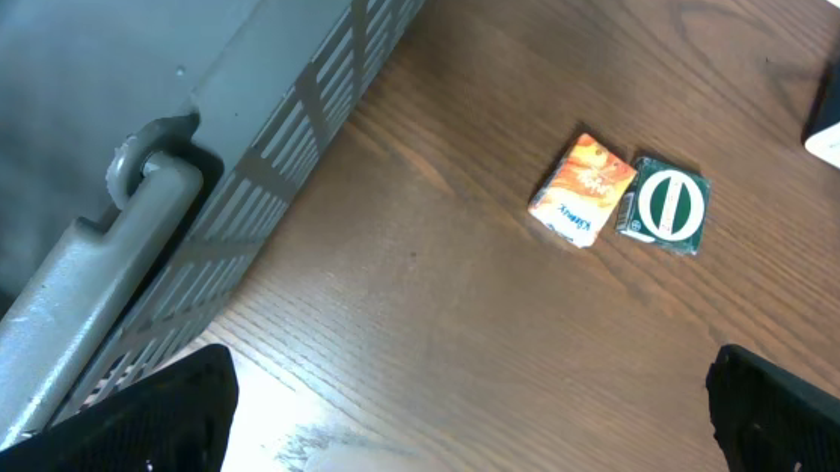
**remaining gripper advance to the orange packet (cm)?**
26.2 centimeters

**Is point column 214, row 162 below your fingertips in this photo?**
no

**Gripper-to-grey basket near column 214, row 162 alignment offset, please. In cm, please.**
8.7 centimeters left, 1.0 centimeters up

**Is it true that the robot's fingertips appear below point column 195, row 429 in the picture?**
no

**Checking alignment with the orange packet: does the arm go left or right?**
right

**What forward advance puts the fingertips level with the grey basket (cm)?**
8.7 centimeters

